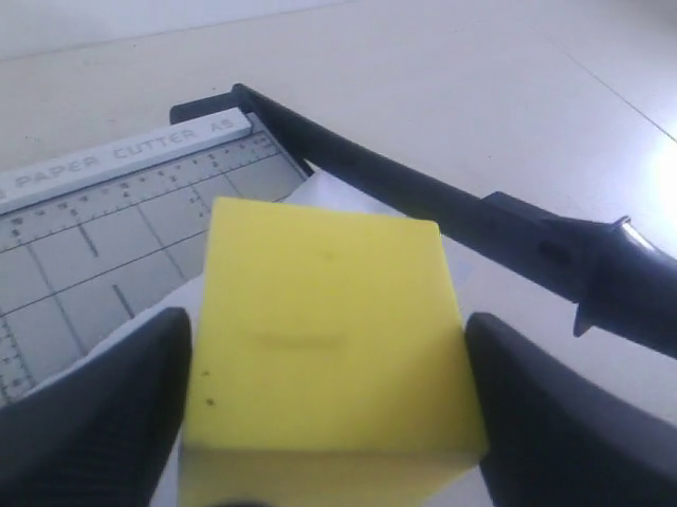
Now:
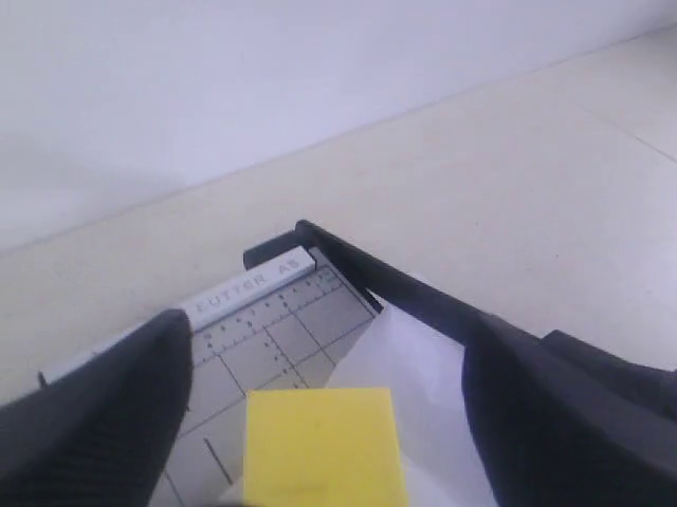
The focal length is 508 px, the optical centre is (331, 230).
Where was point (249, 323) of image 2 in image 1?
[173, 178]
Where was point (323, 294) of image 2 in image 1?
[257, 159]
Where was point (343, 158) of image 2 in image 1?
[287, 37]
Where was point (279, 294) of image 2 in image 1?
[209, 153]
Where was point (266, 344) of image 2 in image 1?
[190, 200]
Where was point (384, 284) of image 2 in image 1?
[324, 153]
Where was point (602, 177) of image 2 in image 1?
[541, 96]
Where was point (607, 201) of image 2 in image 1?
[543, 118]
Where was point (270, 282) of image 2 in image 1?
[200, 139]
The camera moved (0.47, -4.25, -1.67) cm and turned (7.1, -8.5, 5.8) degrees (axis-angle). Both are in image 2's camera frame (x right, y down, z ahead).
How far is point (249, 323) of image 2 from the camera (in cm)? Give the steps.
Match in image 1: (173, 178)
Lens distortion: small
Without the rotation = (173, 178) rotated by (-7.1, 8.5, -5.8) degrees = (252, 254)
Shift in y = 254 − 323 = -69 px
Pixels from centre = 254 − 230 = 24 px
Depth = (focal length × move down − pixels from centre × move ahead) ÷ shift = (508 × (-4.25) − 24 × (-1.67)) ÷ (-69) = (-2159 − (-40.08)) ÷ (-69) = -2118.92 ÷ (-69) = 30.7 cm
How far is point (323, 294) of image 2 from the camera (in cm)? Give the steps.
Match in image 1: (257, 159)
Lens distortion: small
Without the rotation = (257, 159) rotated by (-7.1, 8.5, -5.8) degrees = (330, 227)
Shift in y = 227 − 294 = -67 px
Pixels from centre = 227 − 230 = -3 px
Depth = (focal length × move down − pixels from centre × move ahead) ÷ shift = (508 × (-4.25) − (-3) × (-1.67)) ÷ (-67) = (-2159 − 5.01) ÷ (-67) = -2164.01 ÷ (-67) = 32.3 cm
